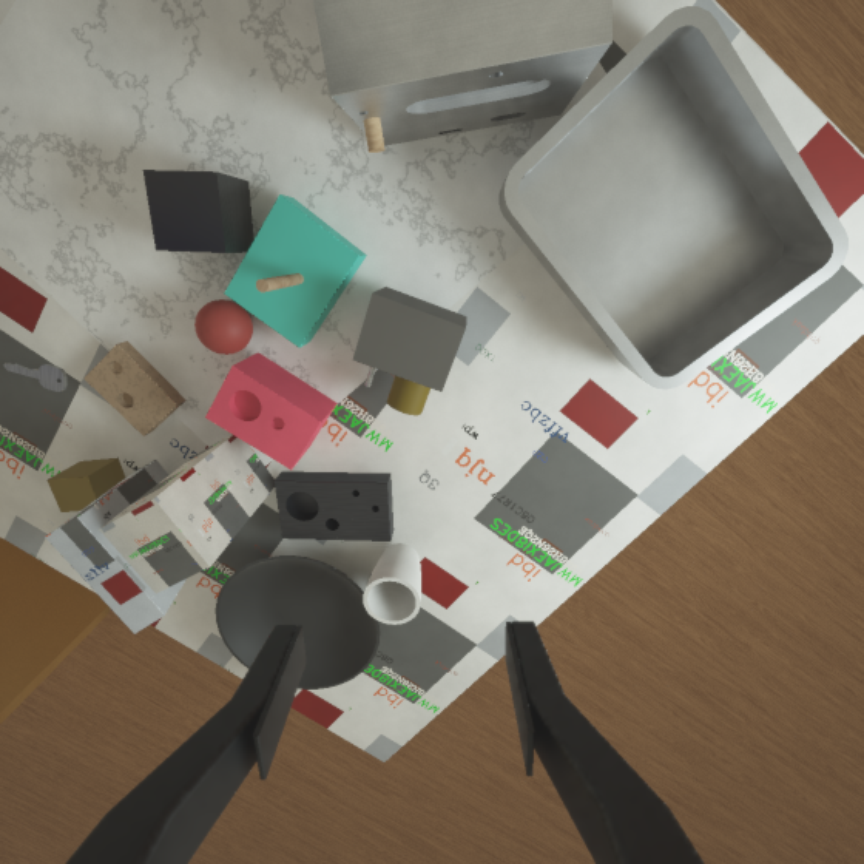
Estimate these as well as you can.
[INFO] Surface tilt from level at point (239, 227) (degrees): 90
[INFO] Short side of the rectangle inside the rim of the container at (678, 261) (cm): 13
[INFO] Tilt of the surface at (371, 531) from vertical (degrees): 90
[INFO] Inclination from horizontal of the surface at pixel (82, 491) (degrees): 0
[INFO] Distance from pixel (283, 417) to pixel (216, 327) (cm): 8
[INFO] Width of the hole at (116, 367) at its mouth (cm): 1
